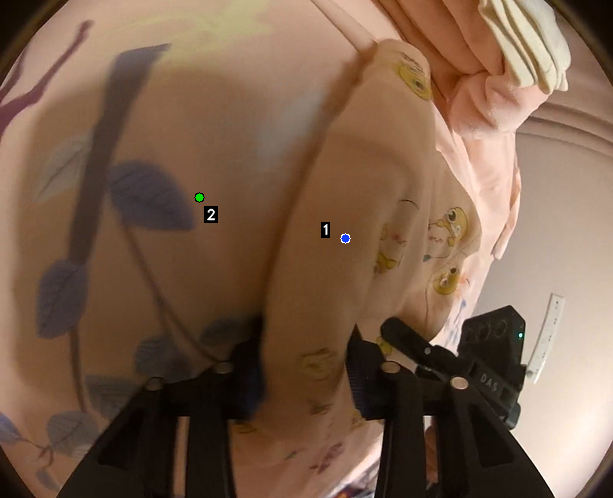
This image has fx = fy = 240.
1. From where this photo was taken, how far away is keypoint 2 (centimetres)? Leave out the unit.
8.7
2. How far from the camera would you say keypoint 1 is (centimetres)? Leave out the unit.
8.9
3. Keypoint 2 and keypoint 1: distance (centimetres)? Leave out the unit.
6.1
